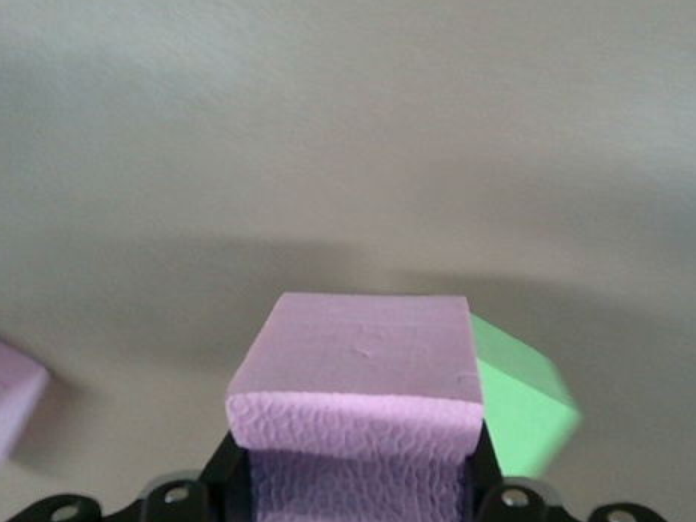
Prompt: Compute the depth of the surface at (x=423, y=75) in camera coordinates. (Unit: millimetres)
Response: 251 mm

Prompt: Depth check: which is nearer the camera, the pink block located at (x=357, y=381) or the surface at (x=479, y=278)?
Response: the pink block located at (x=357, y=381)

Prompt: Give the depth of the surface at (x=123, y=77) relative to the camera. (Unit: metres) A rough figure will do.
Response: 0.27 m

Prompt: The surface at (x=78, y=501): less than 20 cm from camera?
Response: yep

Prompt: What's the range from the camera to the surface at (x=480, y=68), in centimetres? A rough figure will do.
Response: 25 cm

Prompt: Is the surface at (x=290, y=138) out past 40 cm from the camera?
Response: nope

